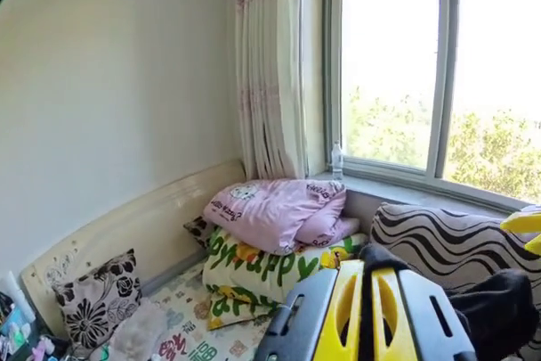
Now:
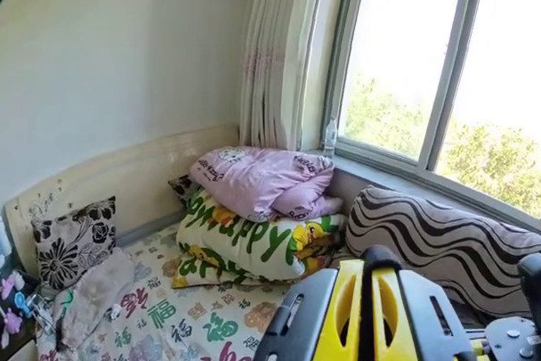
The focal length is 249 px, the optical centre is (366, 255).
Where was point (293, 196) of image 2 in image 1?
[313, 225]
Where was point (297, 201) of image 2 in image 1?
[319, 230]
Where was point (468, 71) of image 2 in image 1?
[461, 76]
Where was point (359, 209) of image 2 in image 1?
[379, 227]
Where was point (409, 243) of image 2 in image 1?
[433, 254]
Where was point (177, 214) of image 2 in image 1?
[196, 255]
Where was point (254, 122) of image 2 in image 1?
[258, 156]
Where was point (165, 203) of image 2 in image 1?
[183, 246]
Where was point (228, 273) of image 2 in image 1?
[261, 307]
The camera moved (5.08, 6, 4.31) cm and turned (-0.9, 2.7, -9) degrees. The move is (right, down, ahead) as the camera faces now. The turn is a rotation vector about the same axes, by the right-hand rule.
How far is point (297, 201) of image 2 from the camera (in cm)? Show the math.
Same point in image 1: (319, 230)
Lens distortion: small
Without the rotation = (319, 230) rotated by (0.9, -2.7, 9) degrees = (312, 218)
Shift in y = 218 - 201 = 17 px
Pixels from centre = 218 - 255 = -37 px
Depth = (focal length * move down - pixels from centre * move ahead) / shift = (249 * 6 - (-37) * 4.31) / 17 = (1494 - (-159.47)) / 17 = 1653.47 / 17 = 97.3 cm
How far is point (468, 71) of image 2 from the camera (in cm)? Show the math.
Same point in image 1: (461, 76)
Lens distortion: too large to triangulate
Estimated depth ~ 82.3 cm
